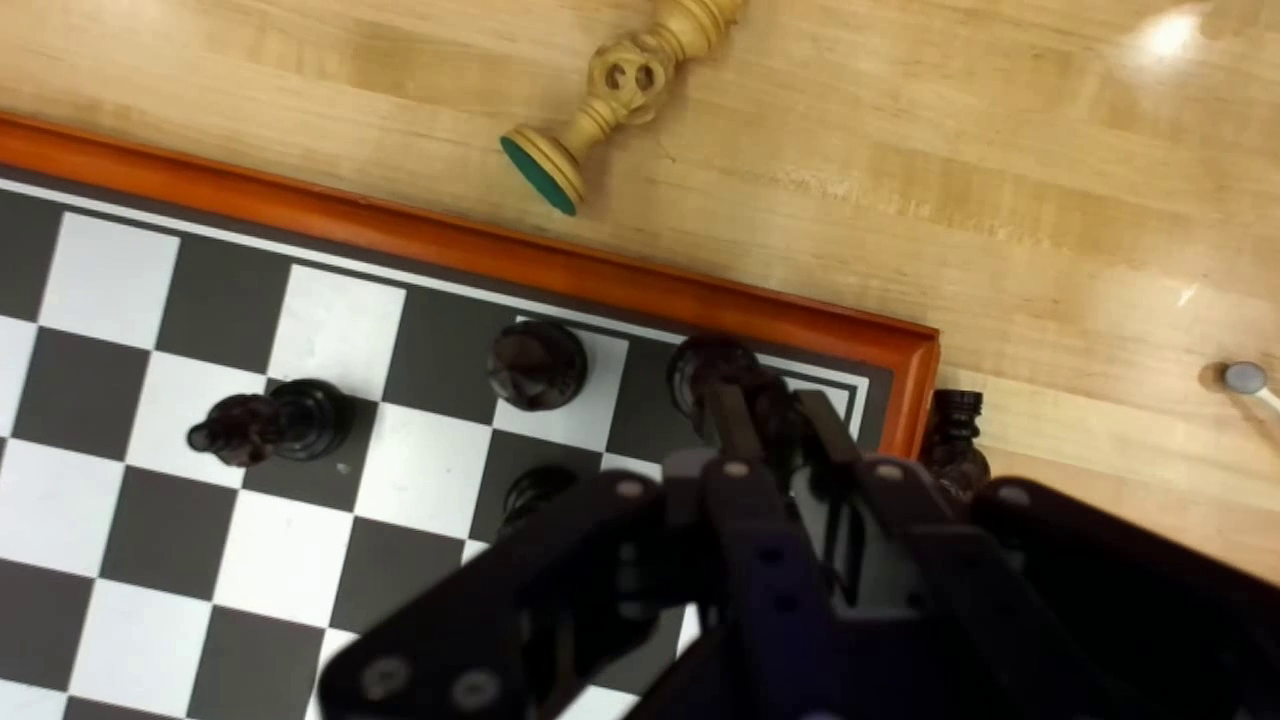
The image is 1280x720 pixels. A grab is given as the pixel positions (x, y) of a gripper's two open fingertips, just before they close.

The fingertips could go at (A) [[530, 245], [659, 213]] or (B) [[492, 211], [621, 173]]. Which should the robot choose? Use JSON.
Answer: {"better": "B", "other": "slips"}

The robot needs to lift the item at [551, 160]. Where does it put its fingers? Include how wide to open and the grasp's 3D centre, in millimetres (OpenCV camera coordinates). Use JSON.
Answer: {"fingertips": [[517, 212], [589, 142]], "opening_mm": 36, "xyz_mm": [-32, -66, 264]}

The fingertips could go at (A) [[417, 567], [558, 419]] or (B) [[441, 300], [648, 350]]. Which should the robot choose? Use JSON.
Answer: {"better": "B", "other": "finger_hits_object"}

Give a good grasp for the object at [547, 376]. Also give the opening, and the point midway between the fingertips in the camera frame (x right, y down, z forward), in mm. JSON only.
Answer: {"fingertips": [[466, 364], [599, 365]], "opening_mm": 38, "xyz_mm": [-31, 1, 208]}

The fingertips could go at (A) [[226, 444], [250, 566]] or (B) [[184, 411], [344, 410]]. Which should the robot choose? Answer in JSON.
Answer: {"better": "B", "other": "finger_hits_object"}

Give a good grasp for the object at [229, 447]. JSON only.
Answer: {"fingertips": [[255, 365], [267, 488]]}

